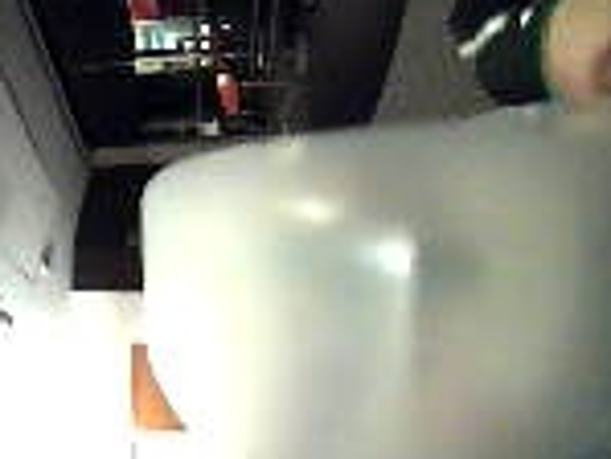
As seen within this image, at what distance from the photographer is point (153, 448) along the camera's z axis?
3198mm

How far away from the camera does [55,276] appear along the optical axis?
8.841ft

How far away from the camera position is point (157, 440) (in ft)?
10.63

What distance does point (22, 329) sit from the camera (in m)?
2.00

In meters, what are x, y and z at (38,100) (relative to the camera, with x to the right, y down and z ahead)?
(-2.657, -1.436, 2.356)

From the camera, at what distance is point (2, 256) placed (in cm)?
178.5

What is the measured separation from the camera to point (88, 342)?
309.8cm

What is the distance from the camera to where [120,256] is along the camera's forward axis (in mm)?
3364

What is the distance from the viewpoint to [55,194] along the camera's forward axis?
276.6 centimetres

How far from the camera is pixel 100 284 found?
10.520 feet

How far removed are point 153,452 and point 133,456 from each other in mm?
276

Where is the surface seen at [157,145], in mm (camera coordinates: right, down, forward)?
(-2093, -1276, 4237)

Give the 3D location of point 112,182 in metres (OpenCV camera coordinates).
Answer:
(-2.591, -0.677, 3.786)
